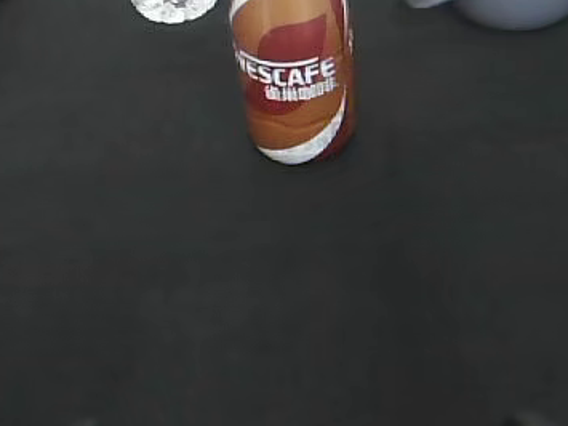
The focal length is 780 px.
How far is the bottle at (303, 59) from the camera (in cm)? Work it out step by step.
Real size ≈ 4.9 cm
Edge pixels: (237, 61), (352, 58)
Size in pixels = √((352 - 237)² + (61 - 58)²) = 115 px
Depth = focal length × real size / size in pixels = 780 × 4.9 / 115 = 33.2 cm
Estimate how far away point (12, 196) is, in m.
0.38
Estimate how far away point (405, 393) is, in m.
0.28
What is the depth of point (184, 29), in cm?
45.2
